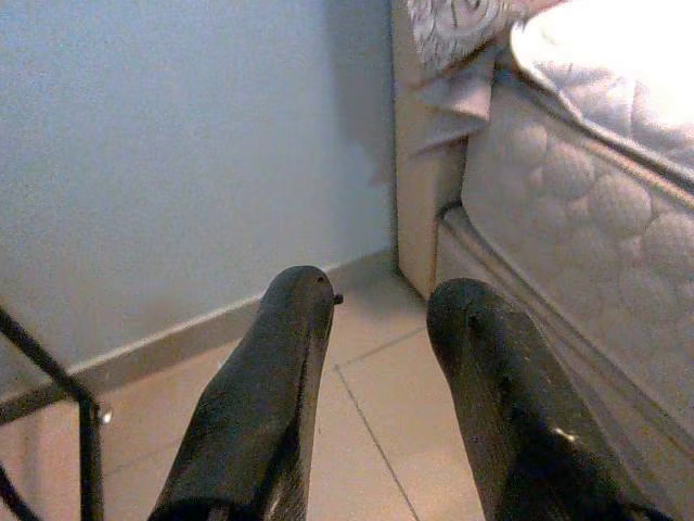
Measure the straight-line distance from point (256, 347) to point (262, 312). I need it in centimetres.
1.3 cm
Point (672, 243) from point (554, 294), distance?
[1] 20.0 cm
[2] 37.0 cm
1
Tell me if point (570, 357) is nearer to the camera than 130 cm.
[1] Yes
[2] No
1
